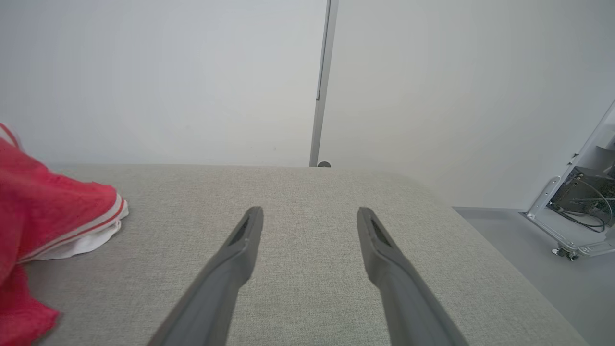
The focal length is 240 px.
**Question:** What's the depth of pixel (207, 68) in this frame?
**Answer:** 54.0 cm

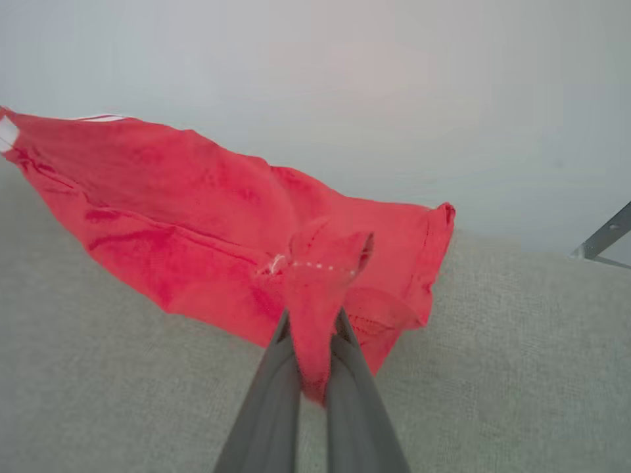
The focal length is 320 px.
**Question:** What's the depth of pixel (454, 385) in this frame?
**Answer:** 21.3 cm

